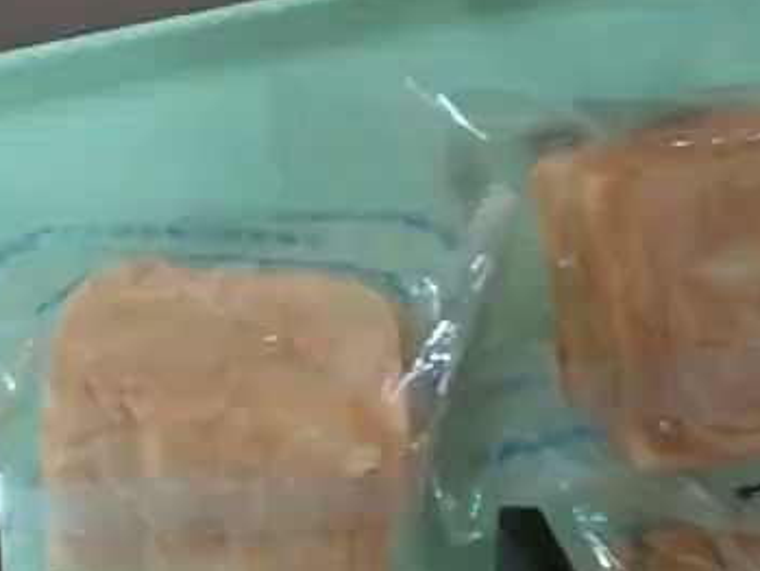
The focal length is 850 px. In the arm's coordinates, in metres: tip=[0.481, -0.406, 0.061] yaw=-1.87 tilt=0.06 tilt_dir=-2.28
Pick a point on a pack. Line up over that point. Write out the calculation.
Pack: pixel (218, 452)
Spot straight below the gripper: (253, 479)
Gap right in the picture ~ -0.007 m
Gap up in the picture ~ 0.005 m
Picture right, in the arm's axes = (cos(yaw), sin(yaw)) = (cos(-1.87), sin(-1.87)) = (-0.295, -0.956)
Picture up, in the arm's axes = (-sin(yaw), cos(yaw)) = (0.956, -0.295)
Move = gap right * picture right + gap up * picture up = -0.007 * (-0.295, -0.956) + 0.005 * (0.956, -0.295) = (0.007, 0.005) m
Target = tip + move = (0.481, -0.406) + (0.007, 0.005) = (0.488, -0.401) m
Length of the move = sqrt(0.007**2 + 0.005**2) = 0.009 m
Lined up before the move (within 0.02 m)? 0.009 < 0.02, so yes
